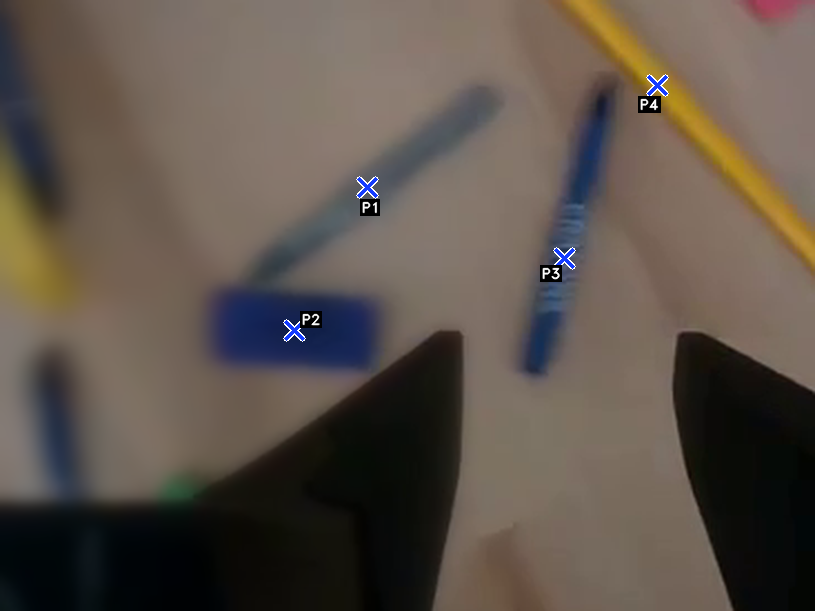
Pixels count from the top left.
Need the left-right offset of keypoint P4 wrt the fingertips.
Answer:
Something like 0.030 m right.
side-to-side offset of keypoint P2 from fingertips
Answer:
About 0.074 m left, I think.
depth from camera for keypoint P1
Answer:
Roughly 0.206 m from the viewpoint.
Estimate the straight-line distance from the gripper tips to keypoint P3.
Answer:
0.096 m, roughly.
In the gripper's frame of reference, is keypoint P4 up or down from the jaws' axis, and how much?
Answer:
0.029 m up in the wrist view.
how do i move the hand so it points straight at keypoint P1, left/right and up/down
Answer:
I'd say 0.053 m left and 0.001 m up.
